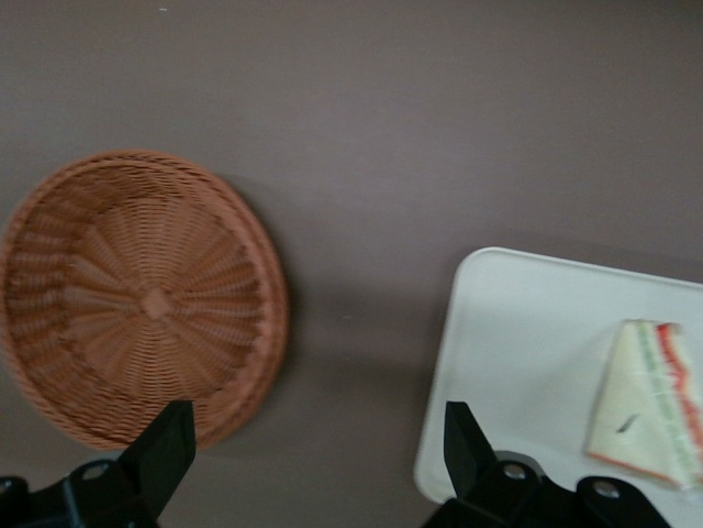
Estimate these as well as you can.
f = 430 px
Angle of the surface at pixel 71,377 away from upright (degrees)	38
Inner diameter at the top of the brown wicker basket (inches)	10.6
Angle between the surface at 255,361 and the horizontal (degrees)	57
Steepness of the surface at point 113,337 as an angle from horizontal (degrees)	2
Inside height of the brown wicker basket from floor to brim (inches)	1.7
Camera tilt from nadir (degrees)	8
